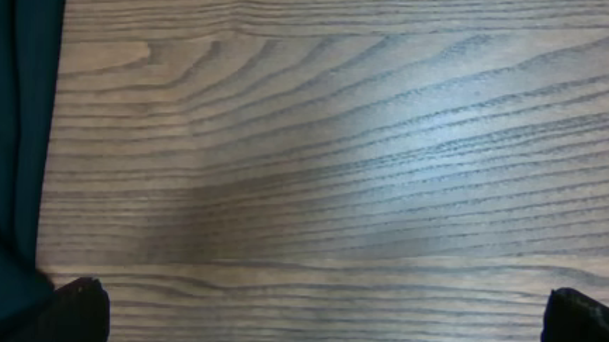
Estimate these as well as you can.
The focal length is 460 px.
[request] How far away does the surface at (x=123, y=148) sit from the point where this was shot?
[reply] 25.6 centimetres.
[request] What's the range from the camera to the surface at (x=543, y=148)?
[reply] 23.6 centimetres.
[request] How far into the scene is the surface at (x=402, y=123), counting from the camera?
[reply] 24.3 centimetres.
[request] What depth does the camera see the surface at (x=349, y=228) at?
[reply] 24.6 centimetres.
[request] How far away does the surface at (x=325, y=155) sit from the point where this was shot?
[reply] 24.7 centimetres.
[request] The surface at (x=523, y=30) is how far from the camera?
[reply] 23.7 centimetres.
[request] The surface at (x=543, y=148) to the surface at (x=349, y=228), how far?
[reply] 11.2 centimetres.
